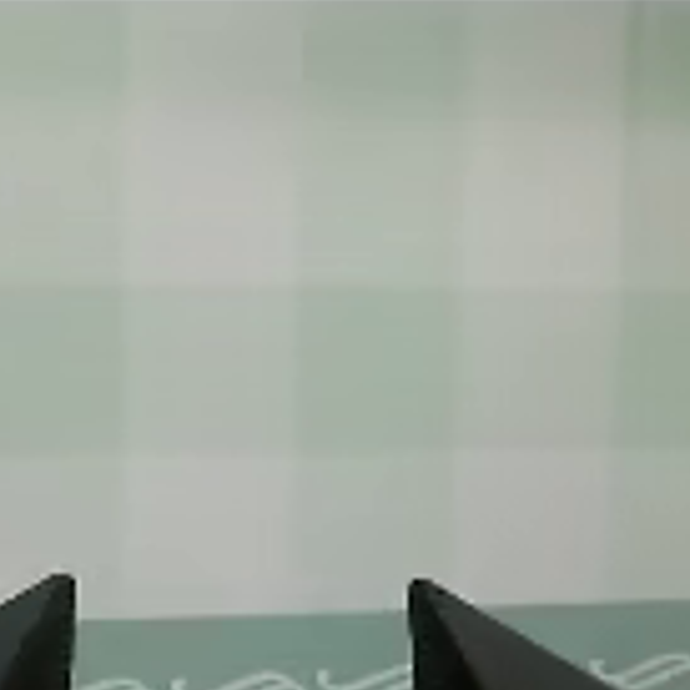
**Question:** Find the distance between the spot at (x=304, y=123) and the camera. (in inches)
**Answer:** 11.0

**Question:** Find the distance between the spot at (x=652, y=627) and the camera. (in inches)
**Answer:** 12.0

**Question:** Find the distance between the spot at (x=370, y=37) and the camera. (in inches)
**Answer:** 11.1

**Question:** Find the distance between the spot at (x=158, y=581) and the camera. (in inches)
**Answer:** 10.7

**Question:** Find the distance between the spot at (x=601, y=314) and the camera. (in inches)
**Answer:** 11.7

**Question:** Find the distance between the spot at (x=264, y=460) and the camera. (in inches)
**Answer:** 10.9

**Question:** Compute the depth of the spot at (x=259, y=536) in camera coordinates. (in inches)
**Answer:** 11.0

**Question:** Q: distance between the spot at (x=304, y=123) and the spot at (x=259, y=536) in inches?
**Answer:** 3.7

